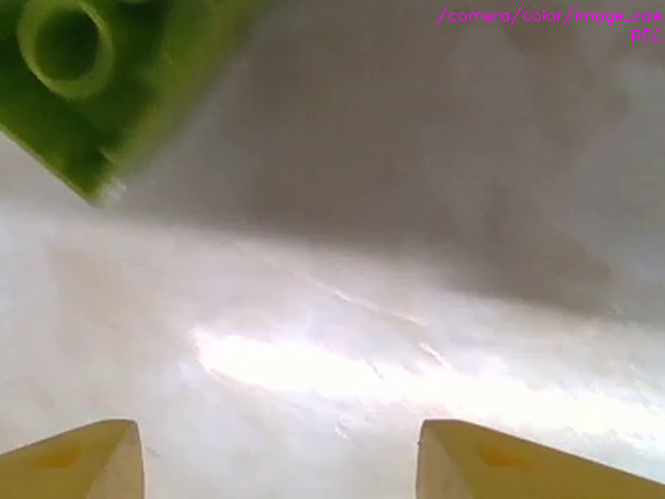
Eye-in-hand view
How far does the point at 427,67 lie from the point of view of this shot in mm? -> about 108 millimetres
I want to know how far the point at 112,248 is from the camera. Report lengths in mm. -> about 128 millimetres
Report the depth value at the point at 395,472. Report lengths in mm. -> about 133 millimetres
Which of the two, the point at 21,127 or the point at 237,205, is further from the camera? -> the point at 237,205
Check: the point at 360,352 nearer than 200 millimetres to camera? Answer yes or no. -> yes
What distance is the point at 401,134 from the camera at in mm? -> about 112 millimetres
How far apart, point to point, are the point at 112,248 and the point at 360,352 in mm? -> about 47 millimetres
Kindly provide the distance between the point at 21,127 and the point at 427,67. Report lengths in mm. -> about 59 millimetres
